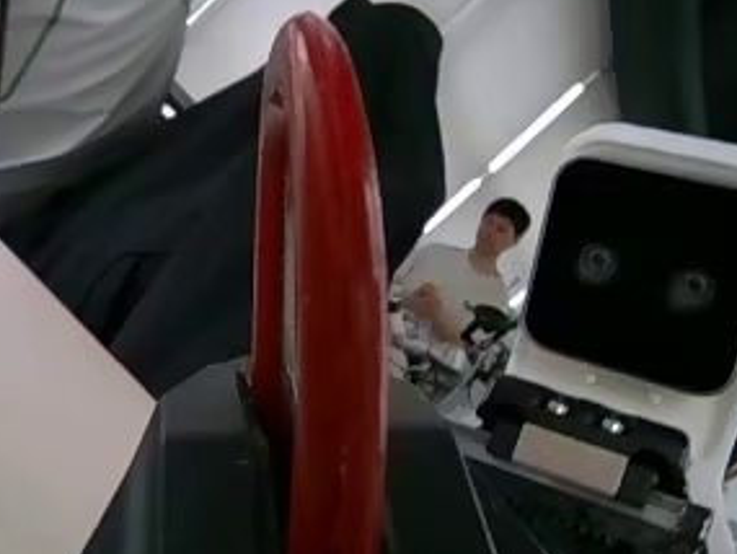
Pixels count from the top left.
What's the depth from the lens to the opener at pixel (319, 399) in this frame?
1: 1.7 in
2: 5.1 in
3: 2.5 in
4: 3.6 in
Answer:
3
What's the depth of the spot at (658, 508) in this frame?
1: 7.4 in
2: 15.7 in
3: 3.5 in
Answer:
1
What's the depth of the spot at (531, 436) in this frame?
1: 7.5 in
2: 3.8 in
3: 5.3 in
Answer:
1
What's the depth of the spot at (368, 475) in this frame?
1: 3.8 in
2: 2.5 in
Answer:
2
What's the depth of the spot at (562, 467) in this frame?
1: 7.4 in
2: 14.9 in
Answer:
1
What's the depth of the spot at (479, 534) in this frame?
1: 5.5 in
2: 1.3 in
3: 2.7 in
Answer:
3
